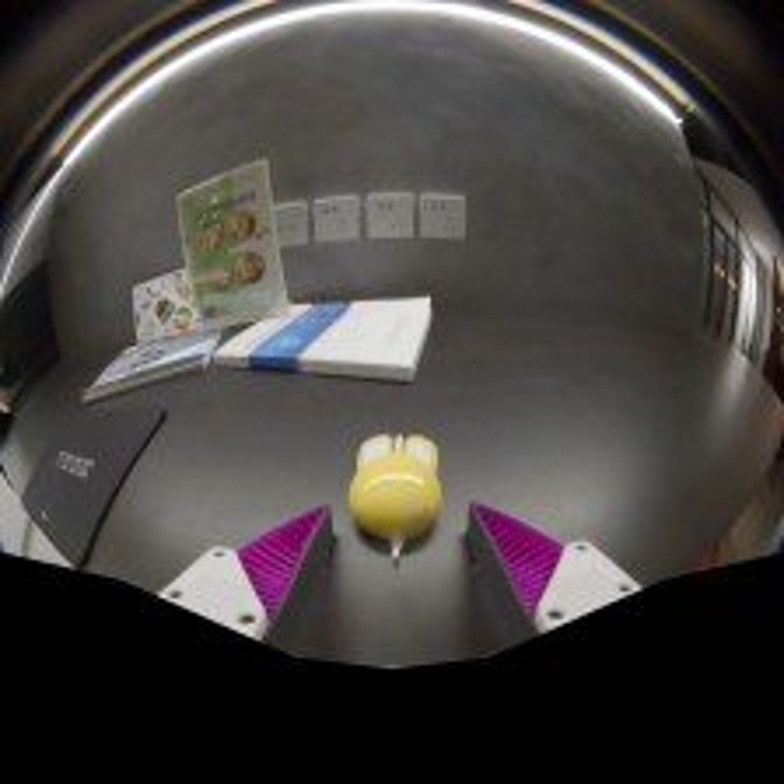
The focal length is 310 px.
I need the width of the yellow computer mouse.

5 centimeters.

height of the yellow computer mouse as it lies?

4 centimeters.

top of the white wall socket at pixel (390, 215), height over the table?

23 centimeters.

